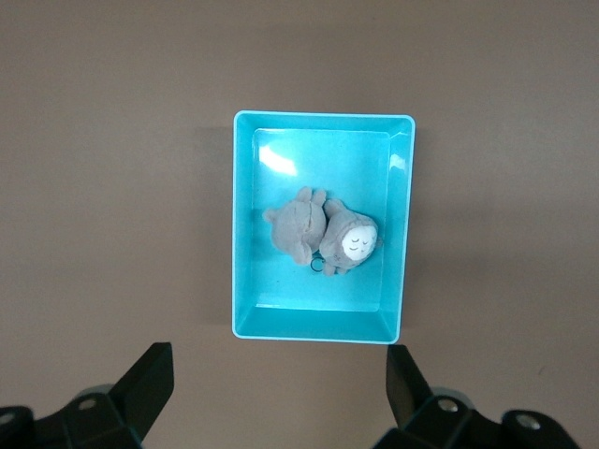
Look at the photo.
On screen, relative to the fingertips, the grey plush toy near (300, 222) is higher.
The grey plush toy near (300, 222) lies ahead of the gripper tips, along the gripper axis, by 14.6 inches.
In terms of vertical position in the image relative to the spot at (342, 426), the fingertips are further up.
